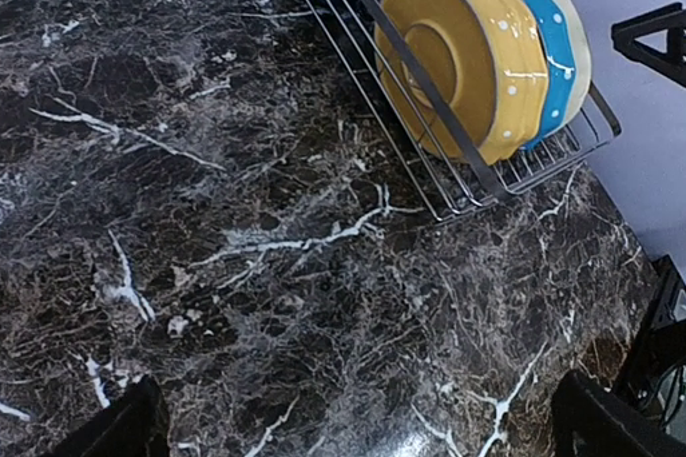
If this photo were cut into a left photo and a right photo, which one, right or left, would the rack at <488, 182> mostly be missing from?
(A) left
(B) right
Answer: (A) left
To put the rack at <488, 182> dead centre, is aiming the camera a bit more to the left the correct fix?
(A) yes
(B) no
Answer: (B) no
